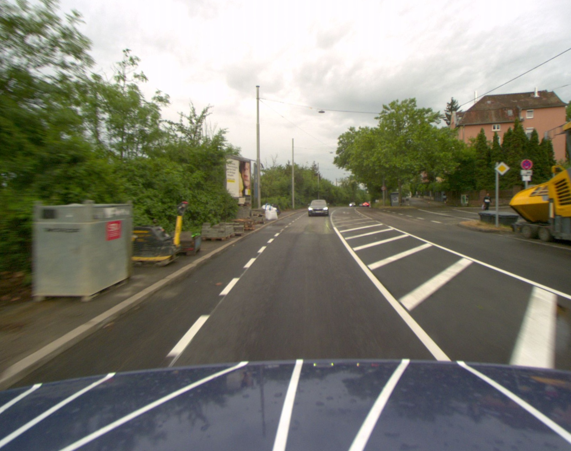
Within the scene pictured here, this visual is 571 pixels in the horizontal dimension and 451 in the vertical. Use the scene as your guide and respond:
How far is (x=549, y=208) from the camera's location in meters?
9.74

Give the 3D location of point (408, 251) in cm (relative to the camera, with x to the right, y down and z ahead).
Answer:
(362, 76, 908)

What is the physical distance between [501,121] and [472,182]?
66.2 feet

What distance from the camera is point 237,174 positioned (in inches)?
837

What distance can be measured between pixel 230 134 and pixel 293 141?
30.3 m

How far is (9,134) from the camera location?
5.92 metres

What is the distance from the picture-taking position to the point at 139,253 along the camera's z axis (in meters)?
7.06

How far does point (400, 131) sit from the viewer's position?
1513 inches

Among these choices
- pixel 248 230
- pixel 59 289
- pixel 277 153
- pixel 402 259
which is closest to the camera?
pixel 59 289

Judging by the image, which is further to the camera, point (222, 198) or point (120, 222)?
point (222, 198)

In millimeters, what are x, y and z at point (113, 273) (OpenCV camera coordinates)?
(-2791, 774, 5346)

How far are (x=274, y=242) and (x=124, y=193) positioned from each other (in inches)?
209

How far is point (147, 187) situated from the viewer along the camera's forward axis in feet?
36.4

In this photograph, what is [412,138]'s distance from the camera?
129 feet

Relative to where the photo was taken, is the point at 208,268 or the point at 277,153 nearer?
the point at 208,268

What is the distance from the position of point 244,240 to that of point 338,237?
3.78 metres

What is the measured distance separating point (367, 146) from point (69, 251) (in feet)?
123

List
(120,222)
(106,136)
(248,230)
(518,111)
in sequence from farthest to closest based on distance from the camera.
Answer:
1. (518,111)
2. (248,230)
3. (106,136)
4. (120,222)

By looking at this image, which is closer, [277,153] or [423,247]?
[423,247]

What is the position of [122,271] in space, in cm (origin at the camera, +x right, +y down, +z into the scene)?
(-282, 78, 570)

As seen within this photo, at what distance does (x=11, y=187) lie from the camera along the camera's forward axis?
22.6 feet

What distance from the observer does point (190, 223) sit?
12.6m

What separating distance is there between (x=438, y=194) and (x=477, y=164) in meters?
22.5
